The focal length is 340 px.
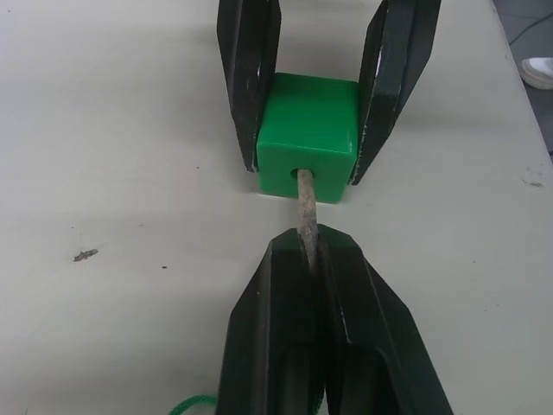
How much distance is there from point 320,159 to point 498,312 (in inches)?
2.74

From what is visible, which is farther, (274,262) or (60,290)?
(60,290)

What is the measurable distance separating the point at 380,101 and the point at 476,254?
5.9 cm

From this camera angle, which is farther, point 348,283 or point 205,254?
point 205,254

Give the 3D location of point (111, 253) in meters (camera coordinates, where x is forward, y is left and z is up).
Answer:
(0.105, 0.051, -0.015)

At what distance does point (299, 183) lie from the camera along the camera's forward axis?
10.1cm

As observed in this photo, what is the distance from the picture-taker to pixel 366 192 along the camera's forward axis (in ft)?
0.383

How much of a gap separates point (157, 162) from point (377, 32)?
8.1cm

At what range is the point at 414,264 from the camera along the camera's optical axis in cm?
10.5

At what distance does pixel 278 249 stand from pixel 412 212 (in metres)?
0.057

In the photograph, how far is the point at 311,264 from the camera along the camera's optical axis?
0.083 metres

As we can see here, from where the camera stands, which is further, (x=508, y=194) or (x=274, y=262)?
(x=508, y=194)

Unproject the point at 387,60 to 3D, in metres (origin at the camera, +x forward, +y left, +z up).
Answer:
(0.088, -0.029, 0.038)

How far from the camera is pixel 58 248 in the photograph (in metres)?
0.106

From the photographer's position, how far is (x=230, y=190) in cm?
11.6

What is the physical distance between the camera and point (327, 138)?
0.306 ft

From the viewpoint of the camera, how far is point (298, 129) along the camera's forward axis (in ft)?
0.311
